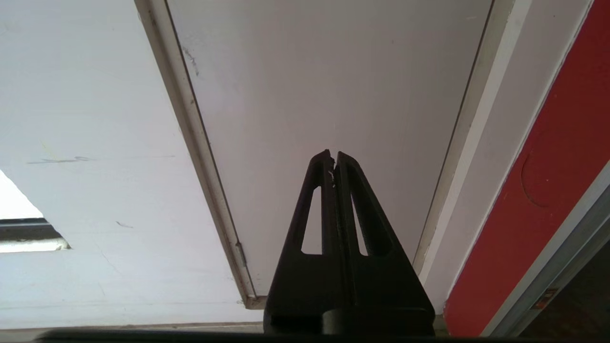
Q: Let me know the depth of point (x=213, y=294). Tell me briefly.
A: In this image, the depth of point (x=213, y=294) is roughly 932 mm.
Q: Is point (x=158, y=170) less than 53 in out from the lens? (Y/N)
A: Y
